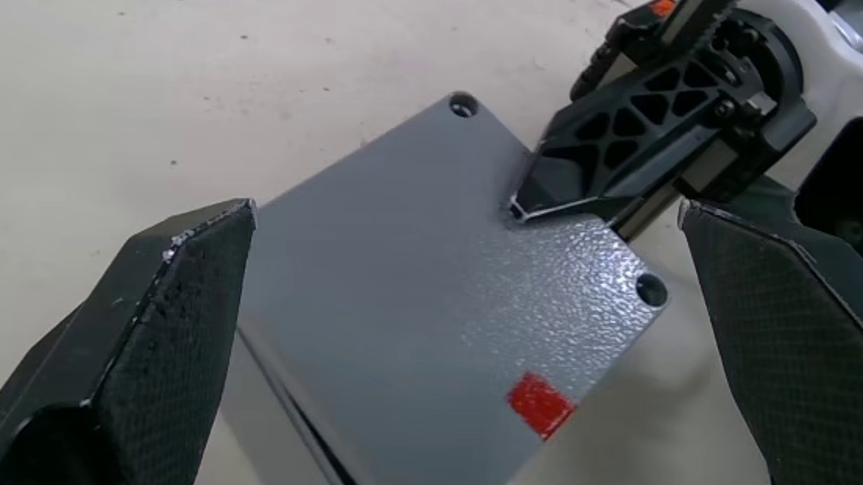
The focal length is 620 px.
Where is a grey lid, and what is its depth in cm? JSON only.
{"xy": [426, 343], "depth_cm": 12.4}
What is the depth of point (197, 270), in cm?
7.6
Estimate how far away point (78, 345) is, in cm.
5.9
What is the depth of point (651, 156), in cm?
15.4
